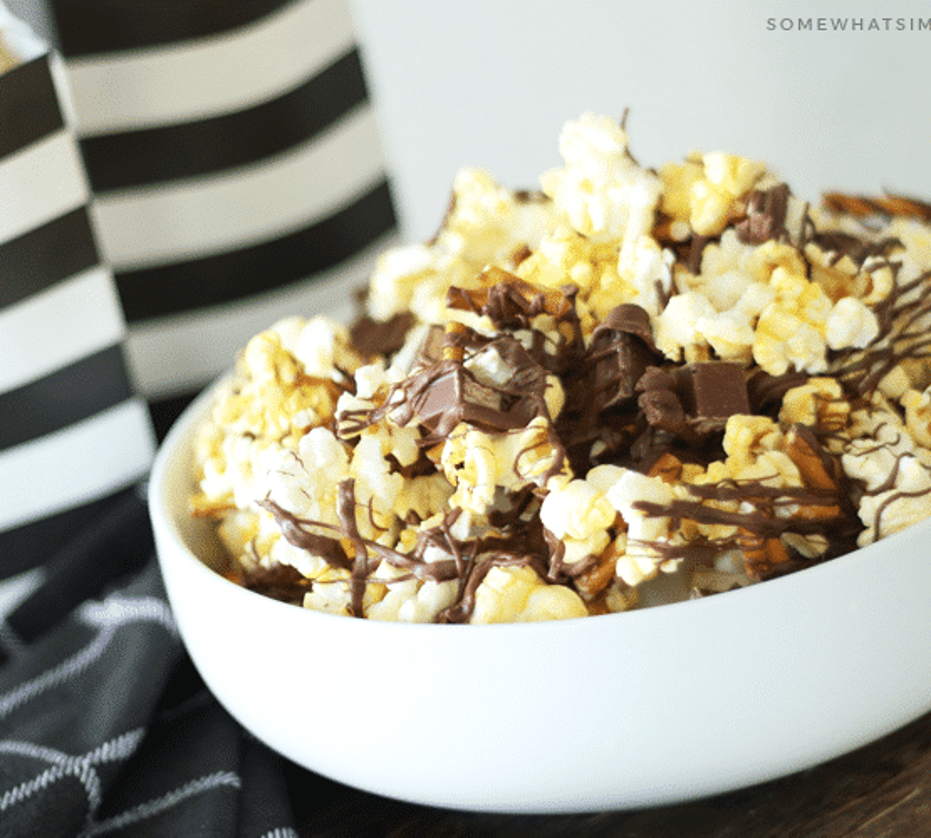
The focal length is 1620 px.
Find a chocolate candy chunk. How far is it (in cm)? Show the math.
Pixel: (472, 394)
Edges: (388, 399), (546, 381)
Size in the image = √((546 − 388)² + (399 − 381)²) = 159 px
True size ≈ 3.0 cm
Depth = focal length × true size / size in the image = 1620 × 3.0 / 159 = 30.6 cm
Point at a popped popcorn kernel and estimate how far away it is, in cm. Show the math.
Pixel: (522, 599)
Edges: (475, 594), (584, 604)
Size in the image = √((584 − 475)² + (604 − 594)²) = 109 px
True size ≈ 2.0 cm
Depth = focal length × true size / size in the image = 1620 × 2.0 / 109 = 29.7 cm
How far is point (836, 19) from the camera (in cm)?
41.0
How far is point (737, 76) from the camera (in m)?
0.45
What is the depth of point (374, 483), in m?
0.31
